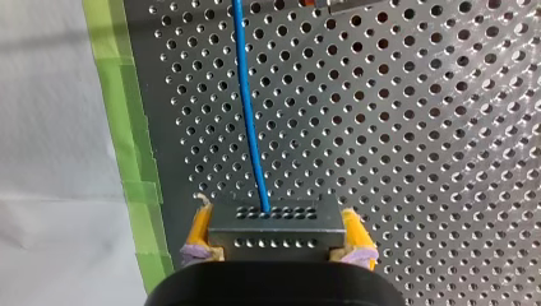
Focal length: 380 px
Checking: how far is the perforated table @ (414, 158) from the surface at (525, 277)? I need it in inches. 6.4
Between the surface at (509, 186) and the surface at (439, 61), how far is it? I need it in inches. 5.0
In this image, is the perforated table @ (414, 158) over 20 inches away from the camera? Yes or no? No
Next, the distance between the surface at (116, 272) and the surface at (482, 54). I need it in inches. 17.5
